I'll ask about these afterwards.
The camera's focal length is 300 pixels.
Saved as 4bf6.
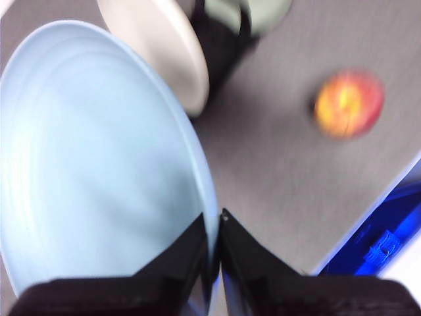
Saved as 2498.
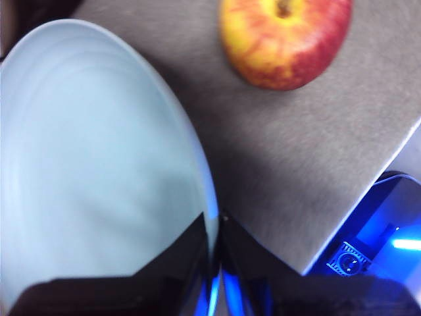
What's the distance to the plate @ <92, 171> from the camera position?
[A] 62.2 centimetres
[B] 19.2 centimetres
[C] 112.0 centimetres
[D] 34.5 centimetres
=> [B] 19.2 centimetres
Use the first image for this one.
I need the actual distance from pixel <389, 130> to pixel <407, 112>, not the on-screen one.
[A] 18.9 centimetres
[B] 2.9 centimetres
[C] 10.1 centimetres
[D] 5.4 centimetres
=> [B] 2.9 centimetres
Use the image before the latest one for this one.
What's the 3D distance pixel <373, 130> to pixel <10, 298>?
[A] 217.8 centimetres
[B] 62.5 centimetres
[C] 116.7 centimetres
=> [B] 62.5 centimetres
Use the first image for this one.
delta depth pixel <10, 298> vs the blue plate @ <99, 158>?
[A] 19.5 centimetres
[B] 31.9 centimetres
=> [B] 31.9 centimetres
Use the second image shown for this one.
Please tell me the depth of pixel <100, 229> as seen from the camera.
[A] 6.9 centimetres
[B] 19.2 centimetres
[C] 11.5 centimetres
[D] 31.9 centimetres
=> [B] 19.2 centimetres
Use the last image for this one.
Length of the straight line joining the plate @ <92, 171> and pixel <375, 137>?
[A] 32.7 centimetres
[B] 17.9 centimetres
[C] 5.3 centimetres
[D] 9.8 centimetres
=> [B] 17.9 centimetres
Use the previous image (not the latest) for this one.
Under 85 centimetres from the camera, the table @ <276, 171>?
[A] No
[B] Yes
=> [B] Yes
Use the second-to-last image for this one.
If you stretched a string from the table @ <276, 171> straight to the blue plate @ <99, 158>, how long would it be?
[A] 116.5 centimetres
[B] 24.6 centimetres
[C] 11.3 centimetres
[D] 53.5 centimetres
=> [B] 24.6 centimetres
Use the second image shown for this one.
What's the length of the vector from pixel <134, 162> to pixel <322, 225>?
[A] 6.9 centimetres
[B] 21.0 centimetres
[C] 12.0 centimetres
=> [C] 12.0 centimetres
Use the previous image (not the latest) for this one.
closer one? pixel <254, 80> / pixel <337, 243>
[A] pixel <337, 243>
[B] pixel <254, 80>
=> [A] pixel <337, 243>
